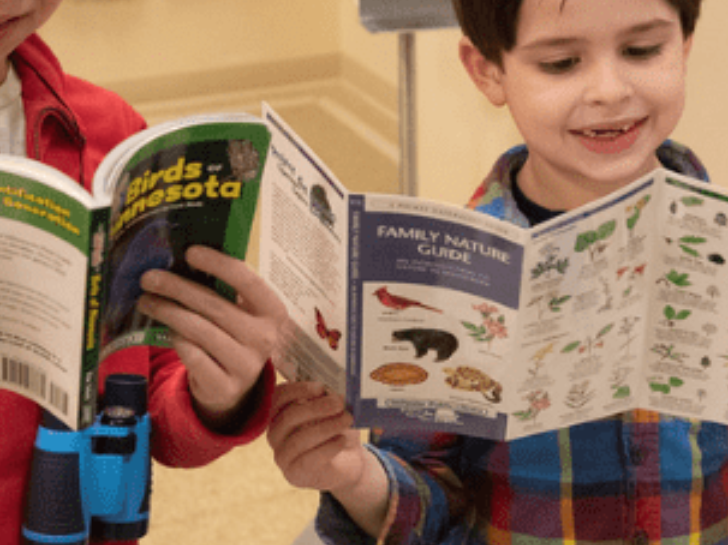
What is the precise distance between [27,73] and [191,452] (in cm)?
31

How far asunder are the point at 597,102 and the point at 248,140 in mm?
291

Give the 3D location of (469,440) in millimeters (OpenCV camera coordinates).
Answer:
(85, 136, 1071)

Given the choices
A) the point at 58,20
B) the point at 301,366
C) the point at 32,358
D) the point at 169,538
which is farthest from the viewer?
the point at 58,20

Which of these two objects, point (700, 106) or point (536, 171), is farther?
point (700, 106)

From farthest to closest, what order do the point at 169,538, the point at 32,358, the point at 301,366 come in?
the point at 169,538
the point at 301,366
the point at 32,358

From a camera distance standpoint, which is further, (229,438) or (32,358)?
(229,438)

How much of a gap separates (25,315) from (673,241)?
0.44 m

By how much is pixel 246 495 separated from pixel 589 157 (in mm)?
1576

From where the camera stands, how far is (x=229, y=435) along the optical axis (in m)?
0.96

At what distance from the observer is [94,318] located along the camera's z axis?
0.74 m

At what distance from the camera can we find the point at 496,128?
2.59 metres

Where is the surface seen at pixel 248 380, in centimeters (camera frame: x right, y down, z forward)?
(-8, 7, 88)

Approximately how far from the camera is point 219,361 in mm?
870

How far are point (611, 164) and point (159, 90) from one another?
2976 mm

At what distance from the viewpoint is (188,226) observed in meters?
0.82

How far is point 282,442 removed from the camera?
38.1 inches

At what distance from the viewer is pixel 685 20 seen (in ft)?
3.43

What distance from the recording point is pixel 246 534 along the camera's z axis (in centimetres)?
234

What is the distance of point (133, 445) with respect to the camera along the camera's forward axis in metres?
0.96

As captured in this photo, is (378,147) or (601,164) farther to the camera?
(378,147)

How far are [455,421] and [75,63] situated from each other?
9.87ft

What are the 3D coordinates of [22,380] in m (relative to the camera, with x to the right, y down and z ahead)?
(-0.20, 0.06, 0.79)
